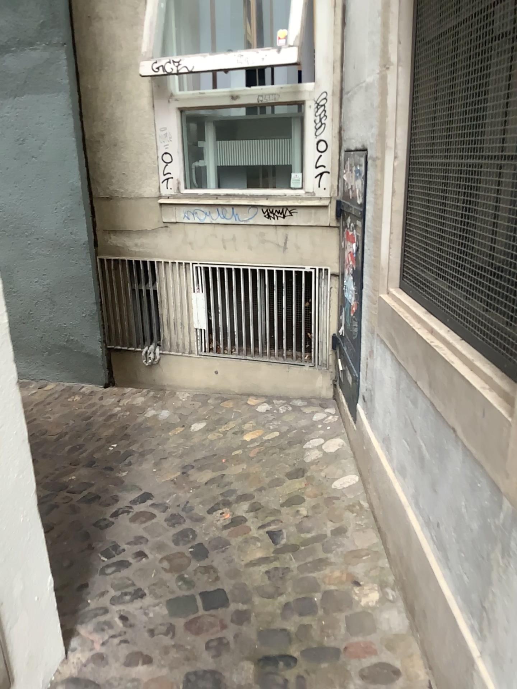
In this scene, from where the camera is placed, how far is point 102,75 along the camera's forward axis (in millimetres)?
3312

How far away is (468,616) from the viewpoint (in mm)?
1310

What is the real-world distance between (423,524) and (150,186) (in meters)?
2.50

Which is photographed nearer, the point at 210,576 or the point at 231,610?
the point at 231,610

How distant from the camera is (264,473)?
108 inches

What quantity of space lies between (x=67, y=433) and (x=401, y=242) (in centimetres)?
227

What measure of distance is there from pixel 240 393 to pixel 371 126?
1.86 metres

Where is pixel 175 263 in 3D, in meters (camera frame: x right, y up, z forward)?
(-0.51, 0.45, 3.53)

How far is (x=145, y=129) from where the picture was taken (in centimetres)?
330

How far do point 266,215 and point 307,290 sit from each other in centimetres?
50

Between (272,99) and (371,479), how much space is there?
197cm

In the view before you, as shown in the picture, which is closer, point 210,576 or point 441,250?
point 441,250

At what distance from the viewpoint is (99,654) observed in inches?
69.2

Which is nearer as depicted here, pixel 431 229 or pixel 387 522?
pixel 431 229

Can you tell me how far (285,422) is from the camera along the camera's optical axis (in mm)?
3197

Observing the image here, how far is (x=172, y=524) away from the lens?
240cm

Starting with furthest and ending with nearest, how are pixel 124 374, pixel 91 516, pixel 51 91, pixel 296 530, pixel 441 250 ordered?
pixel 124 374 → pixel 51 91 → pixel 91 516 → pixel 296 530 → pixel 441 250

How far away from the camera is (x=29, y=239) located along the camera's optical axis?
386 centimetres

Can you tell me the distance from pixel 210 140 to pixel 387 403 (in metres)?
2.19

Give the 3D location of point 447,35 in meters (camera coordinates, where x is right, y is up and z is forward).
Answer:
(0.52, 0.83, 1.57)

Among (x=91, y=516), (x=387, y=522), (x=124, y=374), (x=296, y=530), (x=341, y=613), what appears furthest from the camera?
(x=124, y=374)

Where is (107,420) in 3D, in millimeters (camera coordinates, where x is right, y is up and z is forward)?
(-910, -504, 3477)

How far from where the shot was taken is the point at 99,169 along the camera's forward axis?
11.5 feet
